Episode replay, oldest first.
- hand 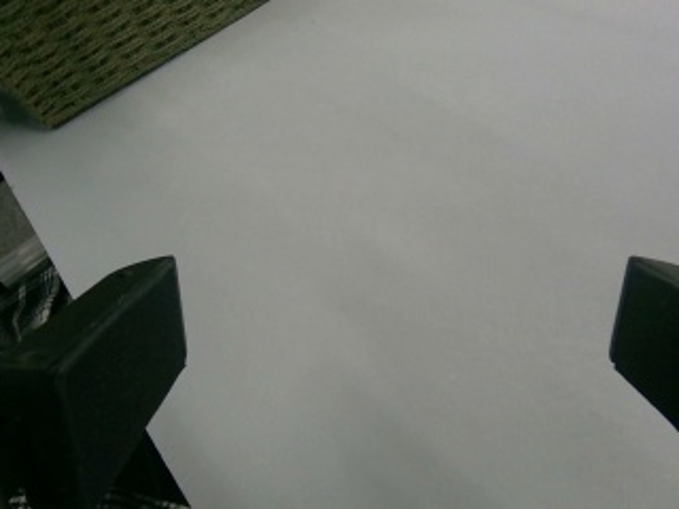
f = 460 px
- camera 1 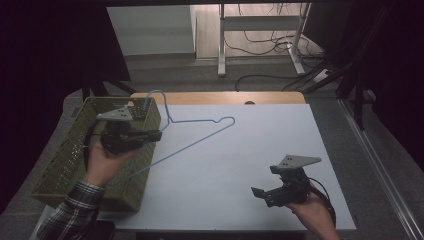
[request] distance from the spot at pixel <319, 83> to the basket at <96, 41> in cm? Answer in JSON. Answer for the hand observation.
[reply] {"result_cm": 17.3}
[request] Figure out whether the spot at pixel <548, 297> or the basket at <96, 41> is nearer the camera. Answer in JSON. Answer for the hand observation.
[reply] {"result": "spot at pixel <548, 297>"}
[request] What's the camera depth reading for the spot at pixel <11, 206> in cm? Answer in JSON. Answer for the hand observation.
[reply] {"result_cm": 122.8}
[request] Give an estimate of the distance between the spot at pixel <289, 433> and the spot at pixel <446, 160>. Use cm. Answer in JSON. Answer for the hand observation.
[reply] {"result_cm": 17.9}
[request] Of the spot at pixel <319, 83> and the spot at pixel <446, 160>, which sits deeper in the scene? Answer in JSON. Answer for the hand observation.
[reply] {"result": "spot at pixel <319, 83>"}
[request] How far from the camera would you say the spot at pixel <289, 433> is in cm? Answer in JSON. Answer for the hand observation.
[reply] {"result_cm": 21.3}
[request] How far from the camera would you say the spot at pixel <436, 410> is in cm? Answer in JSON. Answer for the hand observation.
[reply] {"result_cm": 20.6}
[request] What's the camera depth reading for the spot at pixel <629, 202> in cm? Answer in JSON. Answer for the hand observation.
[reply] {"result_cm": 24.1}
